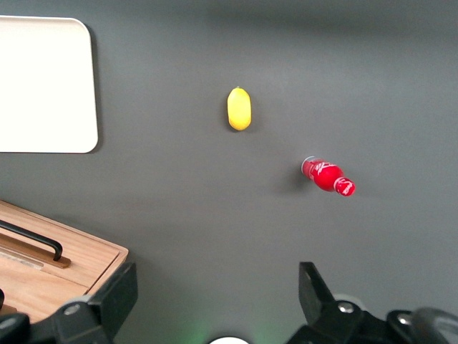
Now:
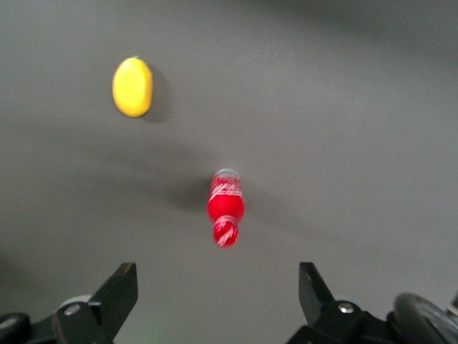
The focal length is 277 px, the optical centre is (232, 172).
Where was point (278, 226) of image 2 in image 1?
[357, 192]
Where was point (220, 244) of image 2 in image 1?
[344, 193]
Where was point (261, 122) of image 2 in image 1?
[330, 115]
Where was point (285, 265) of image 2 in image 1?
[368, 223]
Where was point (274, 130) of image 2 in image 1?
[341, 119]
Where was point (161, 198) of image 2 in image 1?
[265, 188]
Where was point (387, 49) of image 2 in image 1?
[412, 43]
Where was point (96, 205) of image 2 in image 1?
[217, 204]
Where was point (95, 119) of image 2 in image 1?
[210, 138]
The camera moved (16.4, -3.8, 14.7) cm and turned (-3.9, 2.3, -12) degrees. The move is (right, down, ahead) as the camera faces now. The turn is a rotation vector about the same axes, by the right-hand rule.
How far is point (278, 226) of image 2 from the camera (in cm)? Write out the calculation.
Same point in image 1: (357, 192)
Lens distortion: small
Corrected for the turn = (357, 192) rotated by (3.9, -2.3, 12) degrees = (339, 197)
Parallax in x = 339 − 278 = 61 px
Pixels from centre = 339 − 232 = 107 px
Depth = (focal length × move right − pixels from centre × move ahead) ÷ parallax = (277 × 16.4 − 107 × 14.7) ÷ 61 = (4542.8 − 1572.9) ÷ 61 = 2969.9 ÷ 61 = 48.7 cm
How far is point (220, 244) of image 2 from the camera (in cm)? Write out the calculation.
Same point in image 1: (344, 193)
Lens distortion: small
Corrected for the turn = (344, 193) rotated by (3.9, -2.3, 12) degrees = (326, 195)
Parallax in x = 326 − 220 = 106 px
Pixels from centre = 326 − 232 = 94 px
Depth = (focal length × move right − pixels from centre × move ahead) ÷ parallax = (277 × 16.4 − 94 × 14.7) ÷ 106 = (4542.8 − 1381.8) ÷ 106 = 3161 ÷ 106 = 29.8 cm
